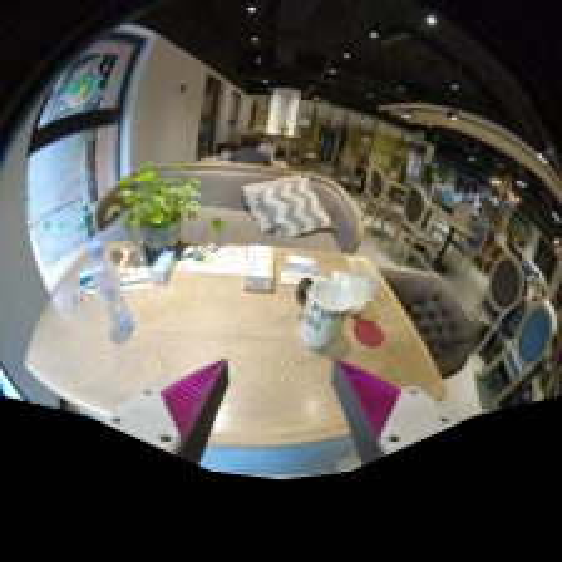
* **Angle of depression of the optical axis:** 39 deg
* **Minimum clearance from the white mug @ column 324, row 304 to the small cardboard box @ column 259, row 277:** 7.8 centimetres
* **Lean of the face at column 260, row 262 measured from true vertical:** 89 deg
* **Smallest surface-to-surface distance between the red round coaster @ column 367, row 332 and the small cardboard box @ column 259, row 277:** 23.1 centimetres
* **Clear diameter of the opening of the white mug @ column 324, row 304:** 8.4 centimetres
